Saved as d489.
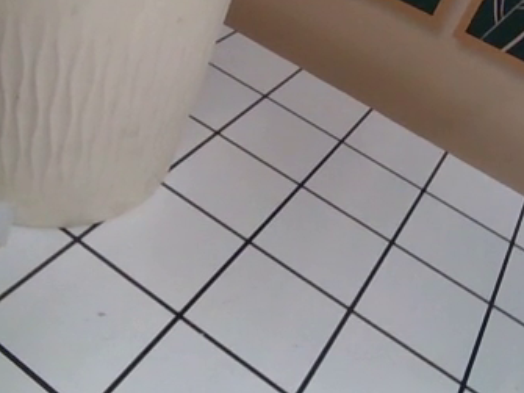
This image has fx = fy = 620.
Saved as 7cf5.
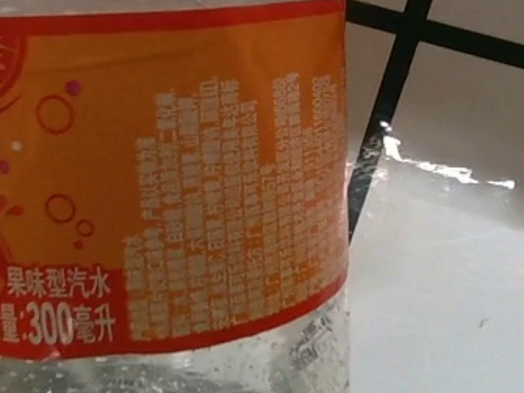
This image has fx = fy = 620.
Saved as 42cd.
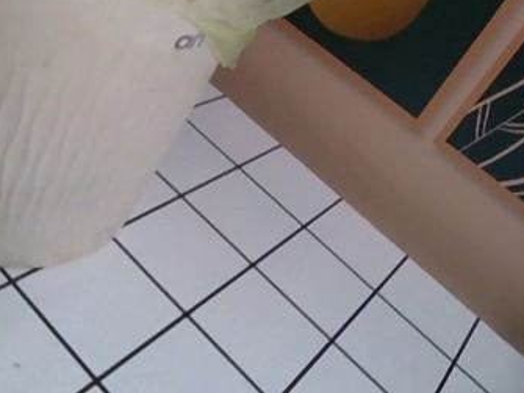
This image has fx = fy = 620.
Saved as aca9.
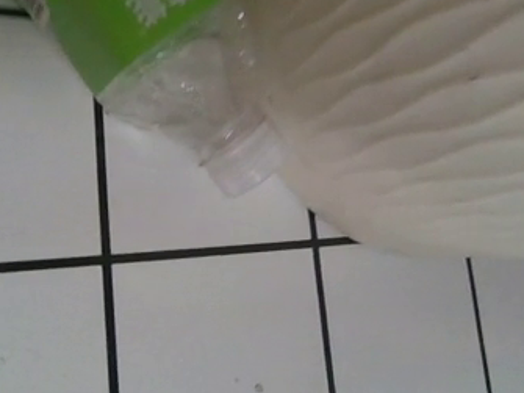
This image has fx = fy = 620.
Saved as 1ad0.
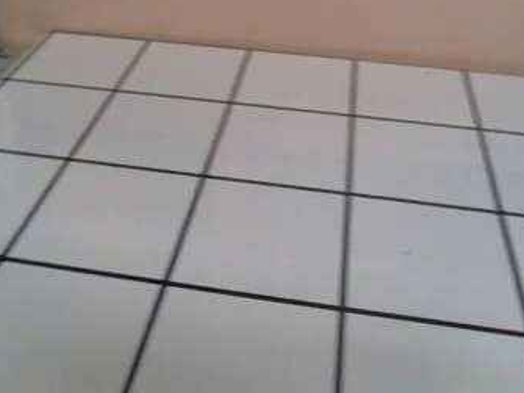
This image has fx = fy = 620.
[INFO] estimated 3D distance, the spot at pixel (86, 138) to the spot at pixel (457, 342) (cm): 29.3
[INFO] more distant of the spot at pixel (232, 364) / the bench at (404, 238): bench at (404, 238)
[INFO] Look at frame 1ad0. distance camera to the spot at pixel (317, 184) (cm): 42.9
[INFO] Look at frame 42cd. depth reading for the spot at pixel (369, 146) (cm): 77.8
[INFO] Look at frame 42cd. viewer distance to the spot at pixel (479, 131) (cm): 70.3
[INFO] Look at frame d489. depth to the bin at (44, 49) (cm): 35.1
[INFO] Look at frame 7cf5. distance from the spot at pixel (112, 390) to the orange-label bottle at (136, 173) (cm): 3.0
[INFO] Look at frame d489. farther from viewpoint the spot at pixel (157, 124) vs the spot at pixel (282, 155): spot at pixel (282, 155)
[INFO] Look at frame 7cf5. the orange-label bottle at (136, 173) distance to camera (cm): 6.8
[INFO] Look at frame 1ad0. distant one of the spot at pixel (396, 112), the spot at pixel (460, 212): spot at pixel (396, 112)
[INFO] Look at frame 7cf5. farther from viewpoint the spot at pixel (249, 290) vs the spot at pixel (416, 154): spot at pixel (416, 154)
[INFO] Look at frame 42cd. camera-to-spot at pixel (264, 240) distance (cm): 63.2
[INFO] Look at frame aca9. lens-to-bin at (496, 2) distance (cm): 15.4
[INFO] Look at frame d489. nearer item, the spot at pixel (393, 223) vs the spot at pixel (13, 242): spot at pixel (13, 242)
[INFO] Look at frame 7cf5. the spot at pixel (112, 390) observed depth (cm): 8.0
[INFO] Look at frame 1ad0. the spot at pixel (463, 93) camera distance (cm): 53.3
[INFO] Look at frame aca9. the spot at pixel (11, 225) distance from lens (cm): 22.8
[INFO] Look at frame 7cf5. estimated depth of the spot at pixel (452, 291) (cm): 12.8
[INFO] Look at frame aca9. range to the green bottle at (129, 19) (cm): 20.5
